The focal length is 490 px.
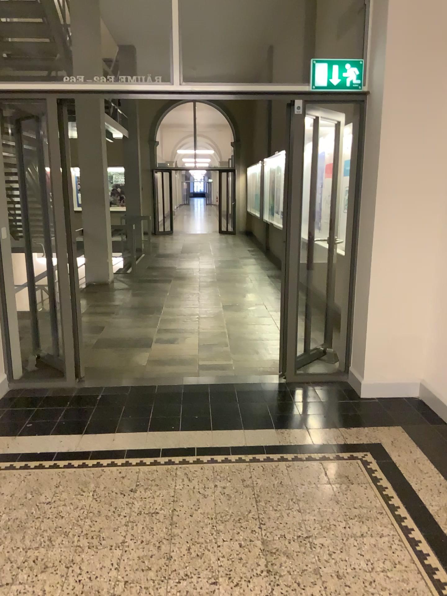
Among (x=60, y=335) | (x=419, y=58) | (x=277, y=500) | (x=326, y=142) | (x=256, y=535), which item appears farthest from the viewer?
(x=326, y=142)

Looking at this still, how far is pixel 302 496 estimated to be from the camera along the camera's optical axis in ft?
8.02

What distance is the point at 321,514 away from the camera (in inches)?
90.7

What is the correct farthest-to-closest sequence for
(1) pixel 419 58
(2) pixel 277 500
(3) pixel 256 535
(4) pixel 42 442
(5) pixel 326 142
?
(5) pixel 326 142, (1) pixel 419 58, (4) pixel 42 442, (2) pixel 277 500, (3) pixel 256 535

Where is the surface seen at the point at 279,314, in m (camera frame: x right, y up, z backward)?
(0.48, -0.19, -4.18)

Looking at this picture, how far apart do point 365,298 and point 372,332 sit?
0.27 meters

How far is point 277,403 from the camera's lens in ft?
11.5

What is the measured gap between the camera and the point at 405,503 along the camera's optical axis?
2.38 metres

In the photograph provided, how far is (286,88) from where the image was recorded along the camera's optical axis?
3383 millimetres

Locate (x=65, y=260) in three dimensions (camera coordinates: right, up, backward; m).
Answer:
(-1.16, 0.23, -3.65)

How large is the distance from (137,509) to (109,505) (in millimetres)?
143

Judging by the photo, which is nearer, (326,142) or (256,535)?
(256,535)

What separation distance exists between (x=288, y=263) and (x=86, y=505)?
2.34 meters

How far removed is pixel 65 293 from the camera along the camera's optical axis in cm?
376

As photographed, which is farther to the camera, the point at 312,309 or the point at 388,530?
the point at 312,309

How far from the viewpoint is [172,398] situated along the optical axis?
11.8 ft

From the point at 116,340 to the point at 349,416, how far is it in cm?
245

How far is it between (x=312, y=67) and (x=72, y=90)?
168cm

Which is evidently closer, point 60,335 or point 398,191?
point 398,191

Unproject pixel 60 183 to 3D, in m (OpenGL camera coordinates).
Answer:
(-1.15, 0.76, -3.51)

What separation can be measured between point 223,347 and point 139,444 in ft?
6.28

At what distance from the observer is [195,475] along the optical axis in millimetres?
2629

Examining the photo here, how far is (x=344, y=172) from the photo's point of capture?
424cm
